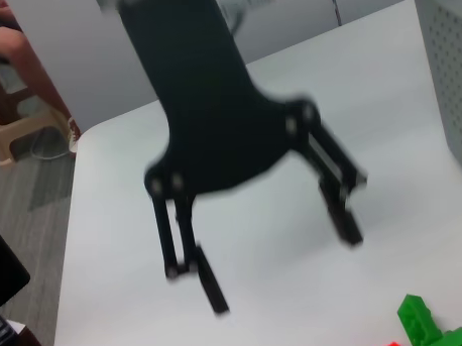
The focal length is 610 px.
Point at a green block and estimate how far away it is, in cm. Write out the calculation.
Location: (421, 330)
Edges: (404, 299), (429, 343)
Apparent span = sqrt((429 - 404)**2 + (343 - 299)**2) = 51 px
True span ~ 2.9 cm
Depth = focal length * true span / apparent span = 610 * 2.9 / 51 = 34.7 cm
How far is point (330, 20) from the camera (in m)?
0.783
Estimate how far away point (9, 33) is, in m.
2.141
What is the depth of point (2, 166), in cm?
235.3
